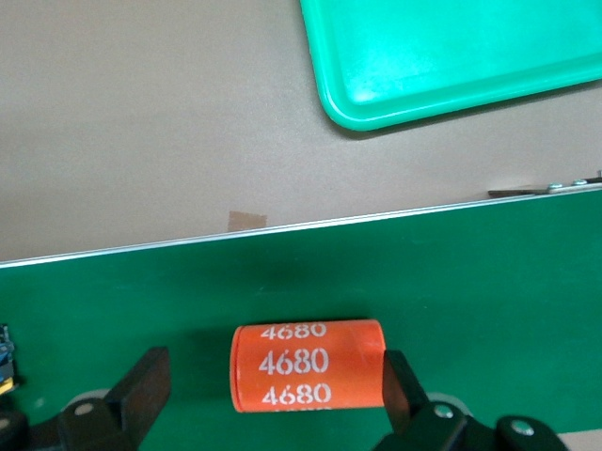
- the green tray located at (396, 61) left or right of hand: Right.
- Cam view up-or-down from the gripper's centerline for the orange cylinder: Down.
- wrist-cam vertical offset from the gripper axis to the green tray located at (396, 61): Up 0.169 metres.
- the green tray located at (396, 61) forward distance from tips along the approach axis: 0.123 metres.
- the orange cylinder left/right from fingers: Right 0.006 metres.
